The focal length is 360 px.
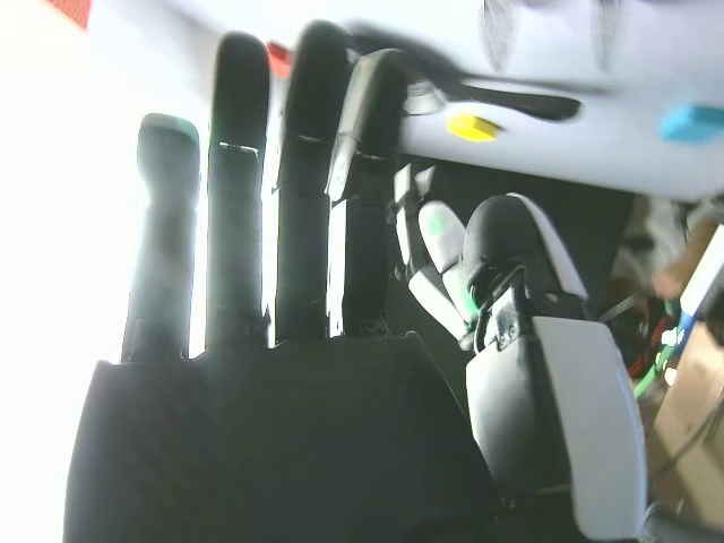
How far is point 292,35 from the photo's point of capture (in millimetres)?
374
